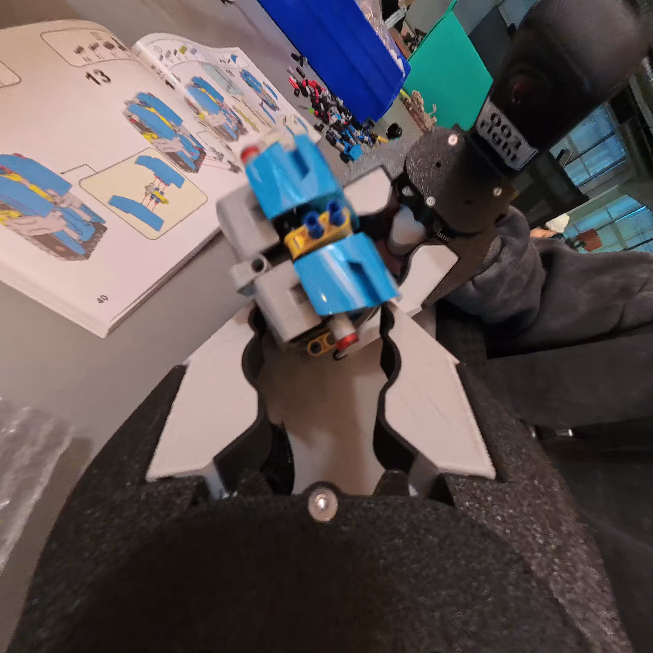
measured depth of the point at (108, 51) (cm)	16.3
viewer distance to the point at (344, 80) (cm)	47.4
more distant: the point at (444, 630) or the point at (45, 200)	point at (45, 200)
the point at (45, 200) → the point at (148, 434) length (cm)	13.0
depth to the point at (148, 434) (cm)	6.8
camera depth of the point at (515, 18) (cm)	429.0
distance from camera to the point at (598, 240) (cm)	487.3
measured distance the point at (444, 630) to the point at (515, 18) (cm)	710.2
